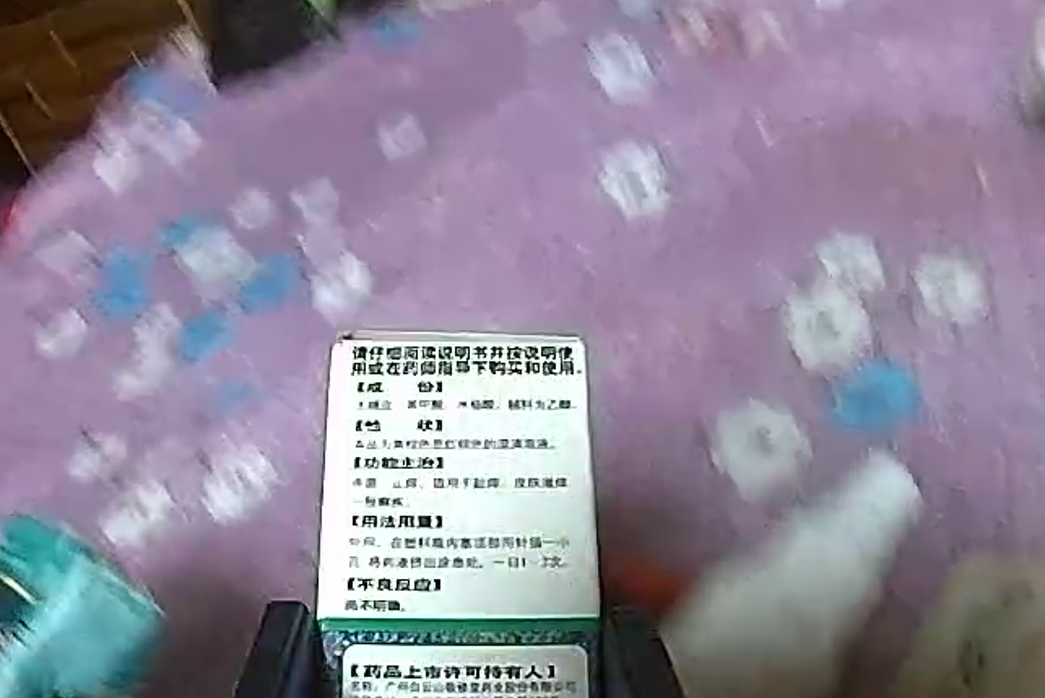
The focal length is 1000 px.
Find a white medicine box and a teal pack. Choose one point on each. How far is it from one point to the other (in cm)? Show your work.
White medicine box: at (462, 552), depth ≈ 12.0 cm
Teal pack: at (20, 659), depth ≈ 15.1 cm
Offset across the image ≈ 7.8 cm
Depth offset = 15.1 − 12.0 = 3.1 cm
Total distance = √(offset across the image² + depth offset²) = √(7.8² + 3.1²) = 8.4 cm
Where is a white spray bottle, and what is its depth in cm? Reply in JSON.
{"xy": [790, 583], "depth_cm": 17.1}
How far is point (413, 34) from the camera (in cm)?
46.7
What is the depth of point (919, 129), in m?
0.290
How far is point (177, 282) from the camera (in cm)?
36.6
